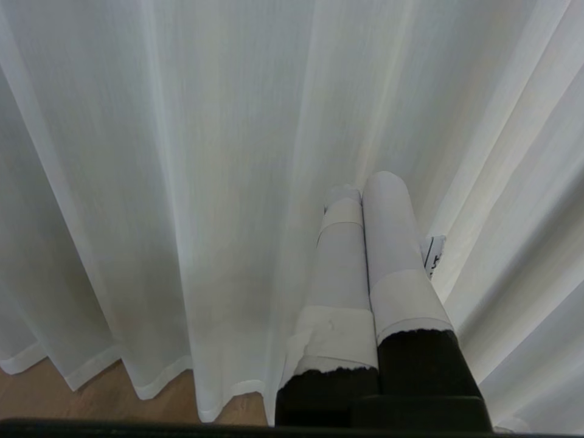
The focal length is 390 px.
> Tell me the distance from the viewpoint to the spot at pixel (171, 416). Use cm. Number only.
98.2
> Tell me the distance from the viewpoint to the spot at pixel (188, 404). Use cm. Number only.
99.8
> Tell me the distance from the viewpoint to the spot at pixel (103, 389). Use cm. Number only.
102.9
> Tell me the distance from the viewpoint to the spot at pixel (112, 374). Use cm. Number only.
105.1
